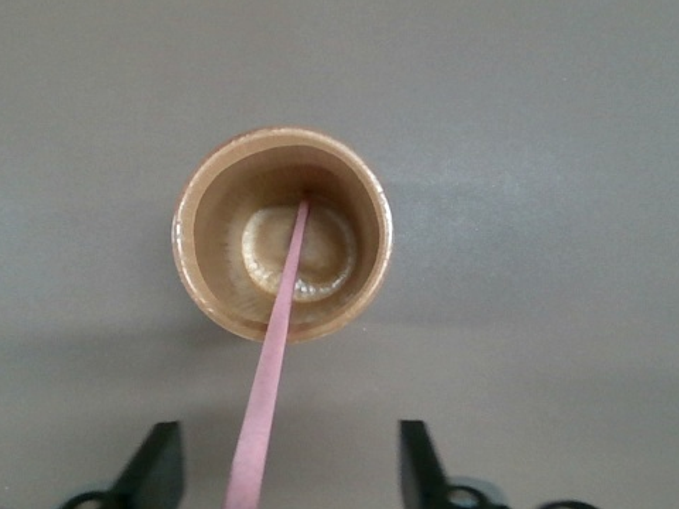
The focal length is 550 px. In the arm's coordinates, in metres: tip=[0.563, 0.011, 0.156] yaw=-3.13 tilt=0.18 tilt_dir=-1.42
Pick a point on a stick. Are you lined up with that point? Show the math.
Stick: pixel (266, 376)
Going straight down, the gripper lands at: (289, 444)
Error right in the picture ≈ -0.005 m
Error up in the picture ≈ 0.022 m
Picture right, in the arm's axes = (cos(yaw), sin(yaw)) = (cos(-3.13), sin(-3.13)) = (-1.000, -0.012)
Picture up, in the arm's axes = (-sin(yaw), cos(yaw)) = (0.012, -1.000)
Move = error right * picture right + error up * picture up = -0.005 * (-1.000, -0.012) + 0.022 * (0.012, -1.000) = (0.005, -0.022) m
New position = tip + move = (0.563, 0.011) + (0.005, -0.022) = (0.568, -0.011) m
Length of the move = sqrt(0.005^2 + (-0.022)^2) = 0.023 m
Lined up (within 0.02 m)? 0.023 >= 0.02, so no
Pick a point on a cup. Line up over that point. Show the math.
Cup: pixel (371, 275)
Going straight down, the gripper lands at: (289, 444)
Error right in the picture ≈ 0.028 m
Error up in the picture ≈ 0.051 m
Picture right, in the arm's axes = (cos(yaw), sin(yaw)) = (cos(-3.13), sin(-3.13)) = (-1.000, -0.012)
Picture up, in the arm's axes = (-sin(yaw), cos(yaw)) = (0.012, -1.000)
Move = error right * picture right + error up * picture up = 0.028 * (-1.000, -0.012) + 0.051 * (0.012, -1.000) = (-0.027, -0.051) m
New position = tip + move = (0.563, 0.011) + (-0.027, -0.051) = (0.536, -0.040) m
Length of the move = sqrt((-0.027)^2 + (-0.051)^2) = 0.058 m
Lined up before moving (within 0.02 m)? 0.058 >= 0.02, so no
